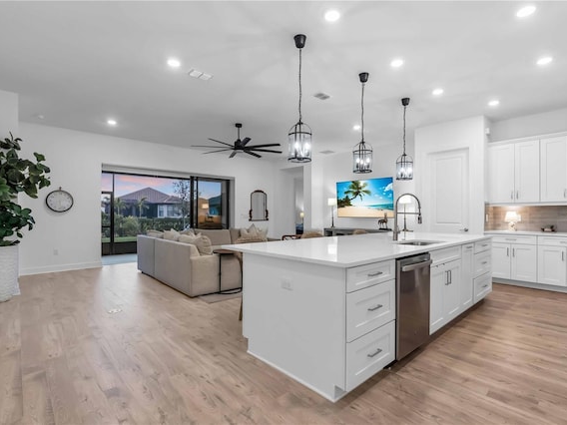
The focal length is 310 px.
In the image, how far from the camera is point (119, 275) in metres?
5.71

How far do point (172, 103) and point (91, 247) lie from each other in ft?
12.4

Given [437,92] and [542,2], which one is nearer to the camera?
[542,2]

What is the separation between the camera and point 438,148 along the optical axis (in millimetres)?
5608

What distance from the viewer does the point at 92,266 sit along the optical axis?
645 centimetres

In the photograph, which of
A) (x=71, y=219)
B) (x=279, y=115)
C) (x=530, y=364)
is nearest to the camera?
(x=530, y=364)

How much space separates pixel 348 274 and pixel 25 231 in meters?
6.27

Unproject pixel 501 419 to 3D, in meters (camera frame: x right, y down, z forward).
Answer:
(1.23, 1.17, 1.74)

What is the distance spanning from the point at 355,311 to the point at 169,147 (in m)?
6.87

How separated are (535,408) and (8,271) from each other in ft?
18.2

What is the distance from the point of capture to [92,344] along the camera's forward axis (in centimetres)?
273

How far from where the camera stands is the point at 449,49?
3066mm

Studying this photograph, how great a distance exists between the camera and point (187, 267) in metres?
4.30

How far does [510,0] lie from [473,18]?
0.86ft

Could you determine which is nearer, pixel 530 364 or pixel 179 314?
pixel 530 364

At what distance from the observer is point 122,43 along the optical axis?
9.79 feet

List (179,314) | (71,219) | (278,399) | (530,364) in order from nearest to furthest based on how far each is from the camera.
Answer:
(278,399)
(530,364)
(179,314)
(71,219)

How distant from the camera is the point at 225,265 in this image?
4548 millimetres

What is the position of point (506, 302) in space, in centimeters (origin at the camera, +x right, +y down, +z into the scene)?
(291, 118, 403)

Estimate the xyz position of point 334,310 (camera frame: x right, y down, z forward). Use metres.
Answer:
(0.32, 0.60, 1.90)

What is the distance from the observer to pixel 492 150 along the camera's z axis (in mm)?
5282

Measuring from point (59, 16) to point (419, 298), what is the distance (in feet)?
12.4

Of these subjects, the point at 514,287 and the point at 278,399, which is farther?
the point at 514,287
